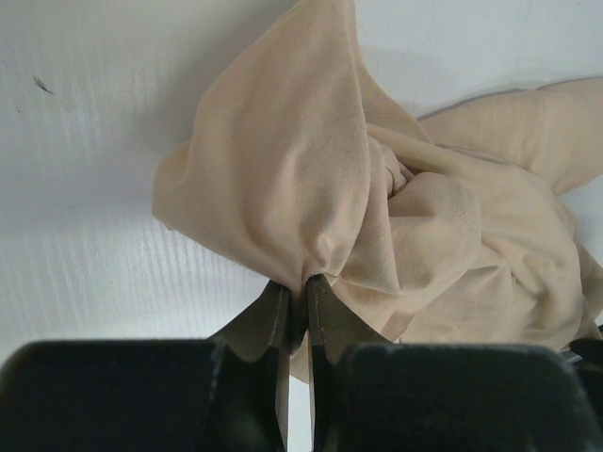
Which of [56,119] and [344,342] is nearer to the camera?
[344,342]

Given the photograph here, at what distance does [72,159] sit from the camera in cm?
16.4

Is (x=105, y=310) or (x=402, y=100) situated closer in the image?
(x=105, y=310)

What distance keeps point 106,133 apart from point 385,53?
0.158m

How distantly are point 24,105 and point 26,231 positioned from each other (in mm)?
54

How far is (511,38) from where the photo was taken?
0.257 metres

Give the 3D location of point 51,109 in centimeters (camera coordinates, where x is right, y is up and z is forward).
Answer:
(-10.5, 5.1, 15.5)

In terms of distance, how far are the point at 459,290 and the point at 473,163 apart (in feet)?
0.308

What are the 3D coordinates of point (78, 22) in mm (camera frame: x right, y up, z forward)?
(-91, 84, 150)

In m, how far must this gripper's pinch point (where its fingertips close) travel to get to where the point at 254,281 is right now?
0.085

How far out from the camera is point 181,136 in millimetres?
182

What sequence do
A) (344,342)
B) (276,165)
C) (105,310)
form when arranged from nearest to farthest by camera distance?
(344,342) → (276,165) → (105,310)

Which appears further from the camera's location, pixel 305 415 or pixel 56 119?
pixel 305 415

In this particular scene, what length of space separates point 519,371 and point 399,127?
0.194 m

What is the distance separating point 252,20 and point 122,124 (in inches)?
3.14

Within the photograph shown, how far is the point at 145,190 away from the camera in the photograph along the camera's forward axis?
0.183 metres

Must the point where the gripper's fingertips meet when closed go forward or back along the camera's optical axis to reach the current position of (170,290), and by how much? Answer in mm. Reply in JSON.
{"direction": "forward", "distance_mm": 56}

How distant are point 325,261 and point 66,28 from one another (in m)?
0.139

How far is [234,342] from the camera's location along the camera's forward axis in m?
0.076

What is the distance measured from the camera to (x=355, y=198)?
0.452 ft

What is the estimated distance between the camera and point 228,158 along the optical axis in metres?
0.138

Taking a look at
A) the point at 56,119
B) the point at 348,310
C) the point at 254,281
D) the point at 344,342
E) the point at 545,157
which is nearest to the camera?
the point at 344,342

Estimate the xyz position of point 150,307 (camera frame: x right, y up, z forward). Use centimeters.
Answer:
(-8.3, -4.2, 20.3)

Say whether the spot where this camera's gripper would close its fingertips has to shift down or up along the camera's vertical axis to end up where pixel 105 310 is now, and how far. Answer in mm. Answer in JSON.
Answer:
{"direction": "down", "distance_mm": 25}

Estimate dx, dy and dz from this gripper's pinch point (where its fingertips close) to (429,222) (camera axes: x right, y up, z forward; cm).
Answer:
(6.2, 2.1, 2.8)

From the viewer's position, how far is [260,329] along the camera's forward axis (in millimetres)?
85

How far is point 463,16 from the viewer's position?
9.15 inches
